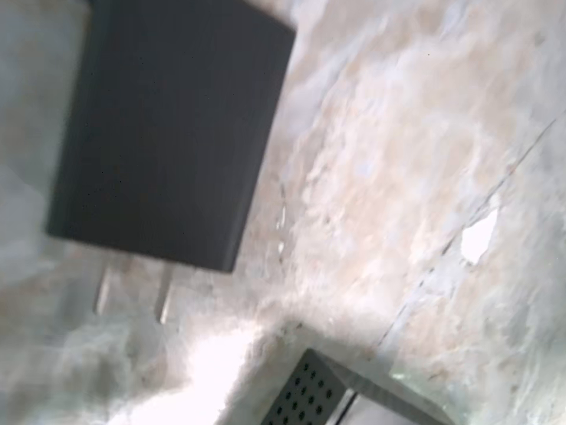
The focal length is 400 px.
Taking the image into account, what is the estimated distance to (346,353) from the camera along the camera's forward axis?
12.9 cm

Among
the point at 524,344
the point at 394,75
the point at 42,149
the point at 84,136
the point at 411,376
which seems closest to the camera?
the point at 84,136

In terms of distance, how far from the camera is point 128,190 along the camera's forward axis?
74 millimetres

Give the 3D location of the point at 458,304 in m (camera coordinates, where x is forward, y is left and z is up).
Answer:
(0.146, -0.068, -0.034)

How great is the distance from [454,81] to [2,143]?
0.122m

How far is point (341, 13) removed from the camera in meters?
0.111

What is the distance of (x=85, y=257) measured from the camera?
9.7cm

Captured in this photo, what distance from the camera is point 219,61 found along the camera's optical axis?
0.077 m

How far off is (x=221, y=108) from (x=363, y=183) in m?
0.057

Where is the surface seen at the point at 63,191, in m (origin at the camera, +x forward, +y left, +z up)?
(0.071, 0.036, 0.003)

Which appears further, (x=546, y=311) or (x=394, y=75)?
(x=546, y=311)

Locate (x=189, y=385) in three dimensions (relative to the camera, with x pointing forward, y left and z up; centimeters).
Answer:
(11.1, 2.6, -4.6)

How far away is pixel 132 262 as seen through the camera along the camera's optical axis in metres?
0.101

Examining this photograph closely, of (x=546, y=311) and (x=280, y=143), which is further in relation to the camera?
(x=546, y=311)

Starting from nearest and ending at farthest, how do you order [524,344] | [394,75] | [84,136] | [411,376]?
[84,136] < [394,75] < [411,376] < [524,344]

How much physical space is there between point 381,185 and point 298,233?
3.1 centimetres

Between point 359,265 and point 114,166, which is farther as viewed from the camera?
point 359,265

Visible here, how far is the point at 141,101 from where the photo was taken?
73 millimetres

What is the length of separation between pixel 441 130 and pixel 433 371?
85 millimetres

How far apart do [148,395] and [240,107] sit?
76 mm

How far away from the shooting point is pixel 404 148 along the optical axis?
12.6cm

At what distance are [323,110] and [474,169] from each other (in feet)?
0.205

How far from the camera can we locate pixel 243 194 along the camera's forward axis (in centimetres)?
8.2
